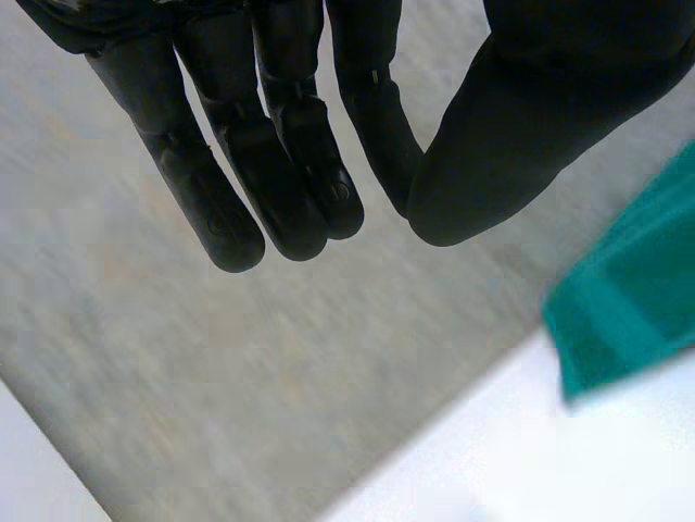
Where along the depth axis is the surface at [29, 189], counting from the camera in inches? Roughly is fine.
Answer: 20
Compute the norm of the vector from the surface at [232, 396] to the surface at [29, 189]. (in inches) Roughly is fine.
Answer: 14
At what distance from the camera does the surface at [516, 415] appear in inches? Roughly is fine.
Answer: 18
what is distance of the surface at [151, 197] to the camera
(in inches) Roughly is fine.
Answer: 21
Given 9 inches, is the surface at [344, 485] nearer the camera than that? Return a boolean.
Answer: False
